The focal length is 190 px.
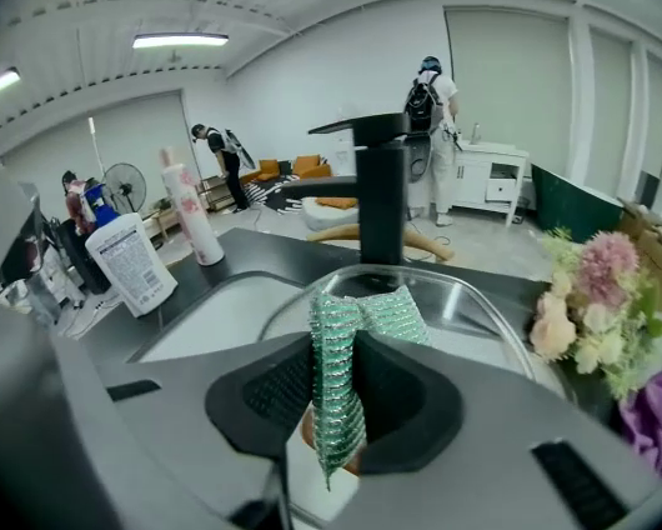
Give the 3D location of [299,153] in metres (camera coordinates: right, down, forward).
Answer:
(-0.579, -1.924, 2.897)

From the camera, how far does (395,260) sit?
19.7 cm

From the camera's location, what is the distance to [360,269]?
0.213m

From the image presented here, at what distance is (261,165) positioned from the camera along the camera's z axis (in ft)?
10.745

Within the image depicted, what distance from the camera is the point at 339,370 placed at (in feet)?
0.302

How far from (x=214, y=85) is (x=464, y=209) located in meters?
4.918

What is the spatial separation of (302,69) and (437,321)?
3481mm

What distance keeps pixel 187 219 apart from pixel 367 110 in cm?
266.3

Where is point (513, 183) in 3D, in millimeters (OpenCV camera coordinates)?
(1752, -730, 1222)

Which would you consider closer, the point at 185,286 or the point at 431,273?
the point at 431,273

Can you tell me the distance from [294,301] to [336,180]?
0.149 metres

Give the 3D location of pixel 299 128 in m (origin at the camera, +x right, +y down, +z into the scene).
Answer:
(-0.558, -2.226, 2.591)

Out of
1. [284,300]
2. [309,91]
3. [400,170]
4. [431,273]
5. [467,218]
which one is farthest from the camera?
[309,91]

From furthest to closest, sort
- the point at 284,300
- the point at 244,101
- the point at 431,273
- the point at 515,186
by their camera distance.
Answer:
1. the point at 244,101
2. the point at 515,186
3. the point at 284,300
4. the point at 431,273

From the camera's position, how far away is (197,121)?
2575 mm

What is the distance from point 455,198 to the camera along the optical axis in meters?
1.665

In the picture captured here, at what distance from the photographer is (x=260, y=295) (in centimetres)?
26.8

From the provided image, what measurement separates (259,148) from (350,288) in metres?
4.157

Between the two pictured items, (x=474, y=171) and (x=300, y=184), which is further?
(x=474, y=171)

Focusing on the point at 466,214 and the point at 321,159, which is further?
the point at 321,159

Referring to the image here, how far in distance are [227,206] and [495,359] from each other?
13.797ft

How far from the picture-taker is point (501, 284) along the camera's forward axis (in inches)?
6.88

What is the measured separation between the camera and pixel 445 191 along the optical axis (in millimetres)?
1501
